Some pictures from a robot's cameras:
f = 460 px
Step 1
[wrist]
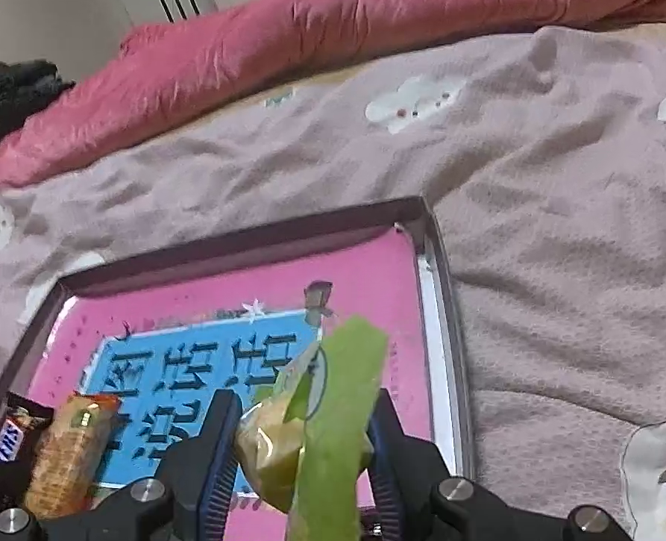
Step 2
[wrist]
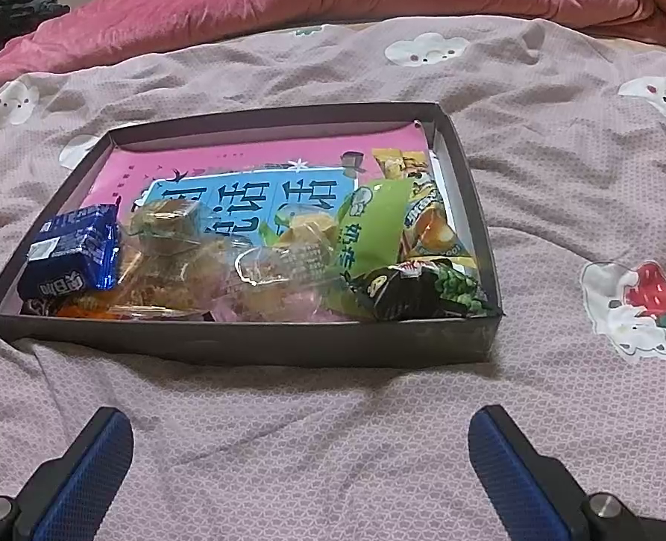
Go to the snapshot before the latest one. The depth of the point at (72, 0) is 231.5 cm.
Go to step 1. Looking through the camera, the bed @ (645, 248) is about 20.6 cm away.
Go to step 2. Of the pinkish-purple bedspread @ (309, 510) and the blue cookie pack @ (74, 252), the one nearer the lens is the pinkish-purple bedspread.
